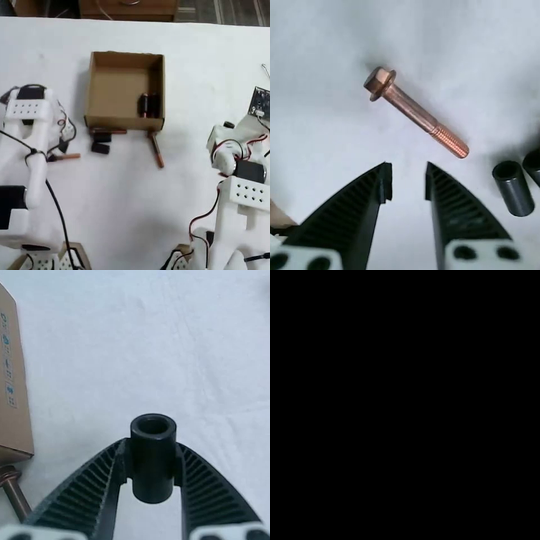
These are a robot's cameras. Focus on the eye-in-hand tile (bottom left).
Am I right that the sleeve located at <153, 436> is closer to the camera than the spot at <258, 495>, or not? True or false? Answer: True
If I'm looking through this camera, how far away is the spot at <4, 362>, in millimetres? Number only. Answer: 227
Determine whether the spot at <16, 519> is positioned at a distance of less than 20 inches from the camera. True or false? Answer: True
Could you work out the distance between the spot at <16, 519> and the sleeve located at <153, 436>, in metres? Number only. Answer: 0.153
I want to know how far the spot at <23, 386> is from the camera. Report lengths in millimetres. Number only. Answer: 247
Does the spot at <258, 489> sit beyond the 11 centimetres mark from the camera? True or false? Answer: True
